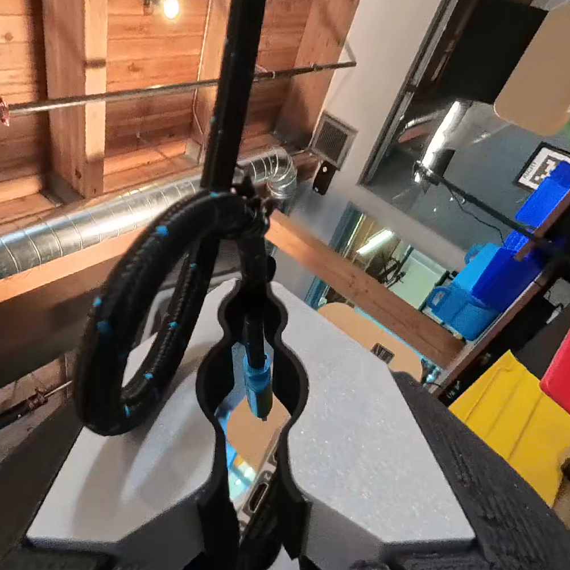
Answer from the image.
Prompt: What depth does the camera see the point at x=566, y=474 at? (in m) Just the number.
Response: 0.42

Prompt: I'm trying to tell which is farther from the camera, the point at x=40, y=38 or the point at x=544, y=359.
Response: point at x=40, y=38

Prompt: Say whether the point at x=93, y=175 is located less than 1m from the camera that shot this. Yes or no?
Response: No.

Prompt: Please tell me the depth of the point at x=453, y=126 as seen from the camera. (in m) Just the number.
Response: 1.80

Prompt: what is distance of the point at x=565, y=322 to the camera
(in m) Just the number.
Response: 0.70

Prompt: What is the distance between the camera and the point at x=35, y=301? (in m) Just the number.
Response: 2.64

